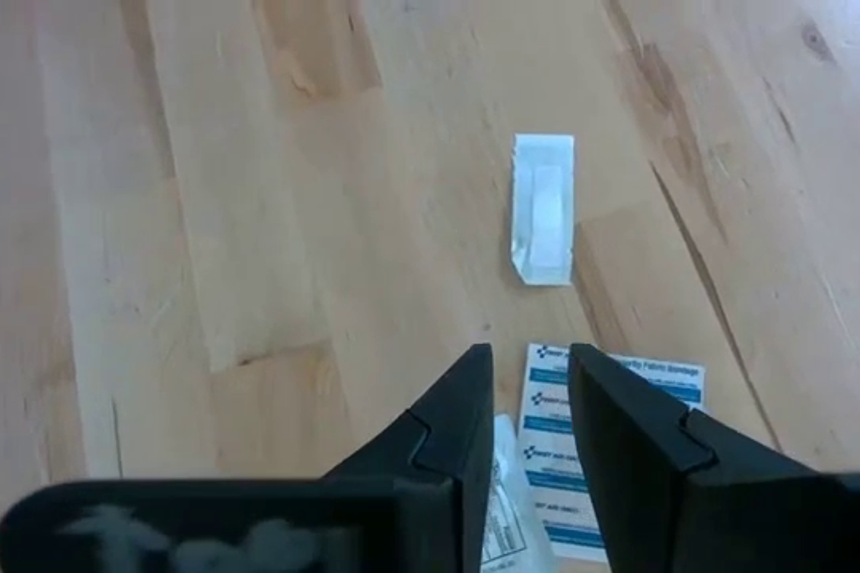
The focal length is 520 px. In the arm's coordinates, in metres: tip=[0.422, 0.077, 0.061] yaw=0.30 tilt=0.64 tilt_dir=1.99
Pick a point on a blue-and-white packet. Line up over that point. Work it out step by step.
Blue-and-white packet: at (553, 452)
Spot straight below the gripper: (541, 396)
Offset right in the picture ≈ 0.003 m
Offset up in the picture ≈ -0.018 m
Picture right, in the arm's axes = (cos(yaw), sin(yaw)) = (cos(0.30), sin(0.30)) = (0.955, 0.296)
Picture up, in the arm's axes = (-sin(yaw), cos(yaw)) = (-0.296, 0.955)
Move = offset right × picture right + offset up × picture up = 0.003 × (0.955, 0.296) + (-0.018) × (-0.296, 0.955) = (0.008, -0.016) m
New position = tip + move = (0.422, 0.077) + (0.008, -0.016) = (0.430, 0.061) m
Distance to move = √(0.008² + (-0.016)²) = 0.018 m
Lined up to begin with (within 0.02 m)? 0.018 < 0.02, so yes
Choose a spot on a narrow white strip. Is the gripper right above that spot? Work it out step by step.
Narrow white strip: at (542, 207)
Spot straight below the gripper: (541, 396)
Offset right in the picture ≈ 0.001 m
Offset up in the picture ≈ 0.067 m
Picture right, in the arm's axes = (cos(yaw), sin(yaw)) = (cos(0.30), sin(0.30)) = (0.955, 0.296)
Picture up, in the arm's axes = (-sin(yaw), cos(yaw)) = (-0.296, 0.955)
Move = offset right × picture right + offset up × picture up = 0.001 × (0.955, 0.296) + 0.067 × (-0.296, 0.955) = (-0.019, 0.064) m
New position = tip + move = (0.422, 0.077) + (-0.019, 0.064) = (0.403, 0.141) m
Distance to move = √((-0.019)² + 0.064²) = 0.067 m
Lined up (within 0.02 m)? 0.067 ≥ 0.02, so no
